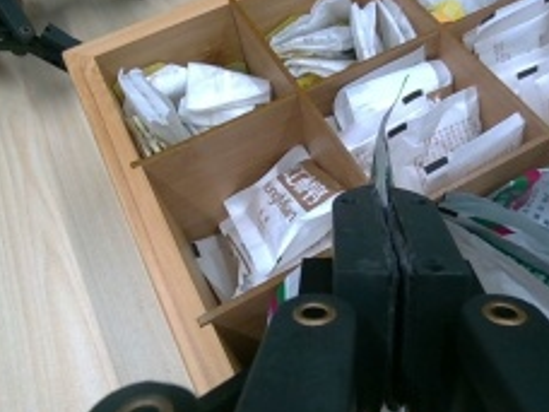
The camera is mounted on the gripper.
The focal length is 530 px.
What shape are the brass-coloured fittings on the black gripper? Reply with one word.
Round
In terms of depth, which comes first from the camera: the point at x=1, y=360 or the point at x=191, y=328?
the point at x=191, y=328
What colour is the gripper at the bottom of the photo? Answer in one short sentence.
The gripper is black.
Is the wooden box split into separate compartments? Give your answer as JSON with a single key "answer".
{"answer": "yes"}
